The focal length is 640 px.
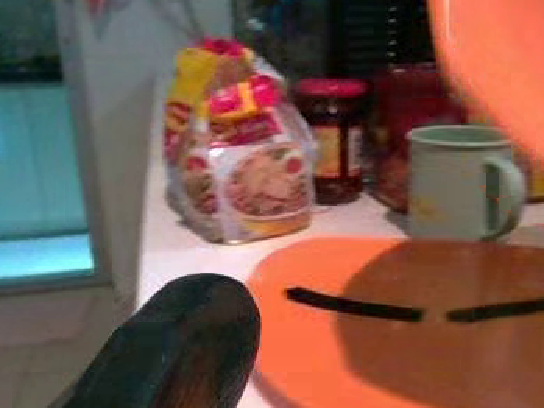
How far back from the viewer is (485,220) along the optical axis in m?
0.429

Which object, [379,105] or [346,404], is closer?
[346,404]

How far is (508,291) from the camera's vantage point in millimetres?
334

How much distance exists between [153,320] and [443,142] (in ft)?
1.252

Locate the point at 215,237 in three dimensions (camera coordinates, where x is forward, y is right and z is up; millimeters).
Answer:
(493, -41, -26)

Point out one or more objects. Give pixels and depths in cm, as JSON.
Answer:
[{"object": "pale mug", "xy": [463, 179], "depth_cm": 43.1}, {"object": "red-lidded jar", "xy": [332, 139], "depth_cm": 56.3}, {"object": "bagged snack", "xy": [239, 154], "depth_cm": 48.2}]

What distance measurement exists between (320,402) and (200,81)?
1.114 feet

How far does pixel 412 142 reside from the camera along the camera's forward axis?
45.9 centimetres

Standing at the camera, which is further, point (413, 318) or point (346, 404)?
point (413, 318)

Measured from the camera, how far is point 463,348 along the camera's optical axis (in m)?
0.282

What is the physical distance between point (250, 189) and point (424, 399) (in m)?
0.265

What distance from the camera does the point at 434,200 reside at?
449 millimetres

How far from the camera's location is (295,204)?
1.642 ft

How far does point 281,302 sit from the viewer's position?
1.107 ft

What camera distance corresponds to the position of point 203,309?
0.279 ft

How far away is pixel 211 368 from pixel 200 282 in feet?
0.051

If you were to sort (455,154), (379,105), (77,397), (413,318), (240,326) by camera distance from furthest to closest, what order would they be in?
(379,105) → (455,154) → (413,318) → (240,326) → (77,397)

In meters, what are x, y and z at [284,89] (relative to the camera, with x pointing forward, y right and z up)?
(0.507, 0.011, 0.089)
